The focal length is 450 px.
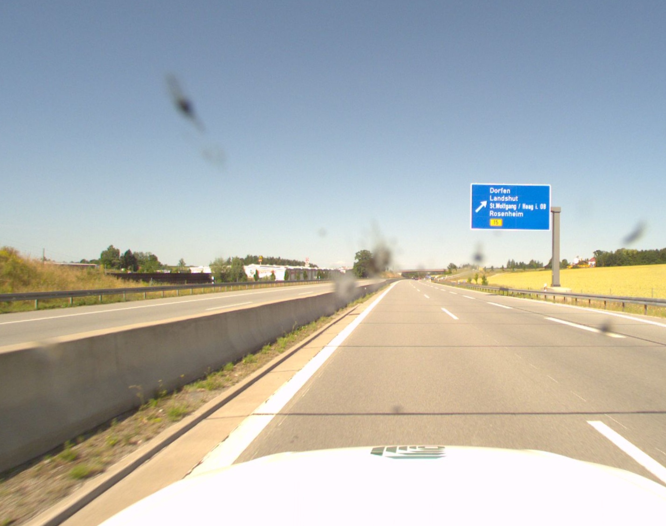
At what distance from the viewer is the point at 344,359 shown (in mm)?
8498

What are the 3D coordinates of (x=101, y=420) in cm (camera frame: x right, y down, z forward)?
(-224, 155, 490)

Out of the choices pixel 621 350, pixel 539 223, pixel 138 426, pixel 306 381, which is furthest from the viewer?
pixel 539 223

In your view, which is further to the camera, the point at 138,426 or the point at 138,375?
the point at 138,375

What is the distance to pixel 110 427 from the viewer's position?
4842mm

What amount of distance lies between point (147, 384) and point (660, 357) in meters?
8.48

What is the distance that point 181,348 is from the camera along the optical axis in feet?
22.6

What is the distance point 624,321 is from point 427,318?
7.00 m

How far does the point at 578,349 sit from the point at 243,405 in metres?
6.91

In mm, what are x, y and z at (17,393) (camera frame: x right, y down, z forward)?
(-2552, 1069, 4195)

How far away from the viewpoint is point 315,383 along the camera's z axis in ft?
21.9

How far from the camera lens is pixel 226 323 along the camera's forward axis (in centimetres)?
853

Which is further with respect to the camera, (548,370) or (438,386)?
(548,370)

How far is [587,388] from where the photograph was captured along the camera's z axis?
5.64m

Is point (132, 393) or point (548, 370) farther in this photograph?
point (548, 370)

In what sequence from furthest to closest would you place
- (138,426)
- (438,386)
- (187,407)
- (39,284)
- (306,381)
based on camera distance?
(39,284) → (306,381) → (438,386) → (187,407) → (138,426)

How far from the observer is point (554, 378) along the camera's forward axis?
6.24 meters

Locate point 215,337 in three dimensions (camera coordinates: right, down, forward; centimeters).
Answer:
(-190, 124, 805)

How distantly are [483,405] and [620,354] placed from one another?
194 inches

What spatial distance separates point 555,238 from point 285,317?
32470 mm

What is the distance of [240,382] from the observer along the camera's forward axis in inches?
271

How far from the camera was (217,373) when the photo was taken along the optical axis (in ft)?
22.4

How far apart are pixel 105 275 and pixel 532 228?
33587mm
